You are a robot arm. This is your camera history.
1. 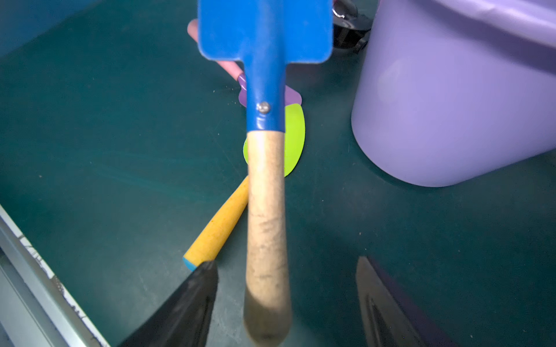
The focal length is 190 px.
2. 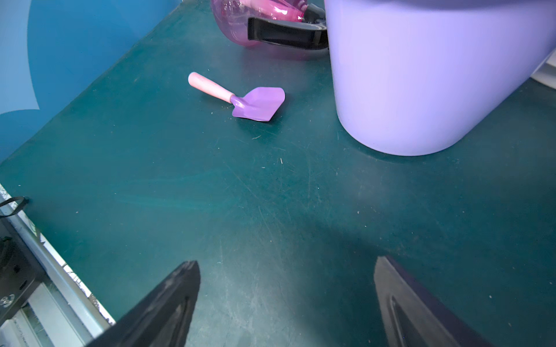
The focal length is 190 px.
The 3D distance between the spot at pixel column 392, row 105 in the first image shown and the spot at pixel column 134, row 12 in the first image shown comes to 585mm.
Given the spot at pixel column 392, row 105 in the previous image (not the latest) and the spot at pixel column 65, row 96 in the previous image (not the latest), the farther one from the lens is the spot at pixel column 65, row 96 in the previous image (not the latest).
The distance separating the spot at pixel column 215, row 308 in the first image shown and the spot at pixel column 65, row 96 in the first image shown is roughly 411mm.
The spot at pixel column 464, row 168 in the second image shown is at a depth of 215mm.
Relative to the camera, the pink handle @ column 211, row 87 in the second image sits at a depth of 344mm.
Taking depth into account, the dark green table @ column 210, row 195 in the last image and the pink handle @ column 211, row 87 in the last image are 185mm apart.
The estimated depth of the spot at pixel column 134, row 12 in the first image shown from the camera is 448mm.
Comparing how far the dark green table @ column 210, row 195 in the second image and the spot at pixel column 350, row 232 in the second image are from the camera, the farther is the dark green table @ column 210, row 195 in the second image.
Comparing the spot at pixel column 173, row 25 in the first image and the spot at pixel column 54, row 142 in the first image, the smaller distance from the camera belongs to the spot at pixel column 54, row 142 in the first image.
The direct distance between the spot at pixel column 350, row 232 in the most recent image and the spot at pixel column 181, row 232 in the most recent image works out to 206mm.
